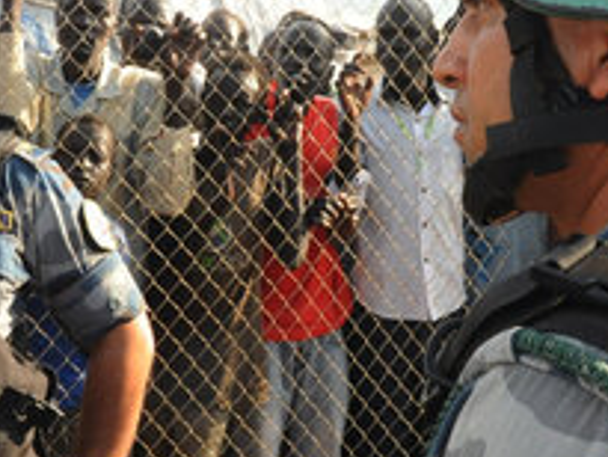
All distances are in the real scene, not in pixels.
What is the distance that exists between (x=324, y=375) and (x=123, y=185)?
0.96 metres

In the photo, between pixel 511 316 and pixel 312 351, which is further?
pixel 312 351

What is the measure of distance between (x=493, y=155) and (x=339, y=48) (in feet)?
18.1

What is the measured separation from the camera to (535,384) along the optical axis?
101 centimetres

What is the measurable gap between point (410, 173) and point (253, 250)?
656 millimetres

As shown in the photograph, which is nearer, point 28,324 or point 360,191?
point 28,324

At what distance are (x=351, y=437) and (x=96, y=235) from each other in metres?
2.57

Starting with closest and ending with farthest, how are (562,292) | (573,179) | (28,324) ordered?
(562,292), (573,179), (28,324)

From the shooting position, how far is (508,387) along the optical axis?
1.02 meters

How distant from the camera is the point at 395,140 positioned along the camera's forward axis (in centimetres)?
520

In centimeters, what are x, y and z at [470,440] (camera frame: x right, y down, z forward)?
(12, 15, 102)

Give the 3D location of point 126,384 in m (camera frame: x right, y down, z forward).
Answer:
(-0.34, 0.29, 2.79)

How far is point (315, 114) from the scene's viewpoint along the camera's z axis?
5196mm

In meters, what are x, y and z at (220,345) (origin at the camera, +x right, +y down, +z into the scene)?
(-0.27, 0.39, 4.86)

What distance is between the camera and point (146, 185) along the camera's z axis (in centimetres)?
479

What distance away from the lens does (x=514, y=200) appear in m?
1.31

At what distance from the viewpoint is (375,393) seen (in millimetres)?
5174

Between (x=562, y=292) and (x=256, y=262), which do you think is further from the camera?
(x=256, y=262)

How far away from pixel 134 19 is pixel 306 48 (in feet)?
2.61

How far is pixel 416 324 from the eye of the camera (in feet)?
16.9

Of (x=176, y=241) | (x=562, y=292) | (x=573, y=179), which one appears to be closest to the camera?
(x=562, y=292)

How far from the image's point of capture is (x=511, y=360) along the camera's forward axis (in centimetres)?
103

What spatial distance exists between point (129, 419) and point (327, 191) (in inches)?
91.4
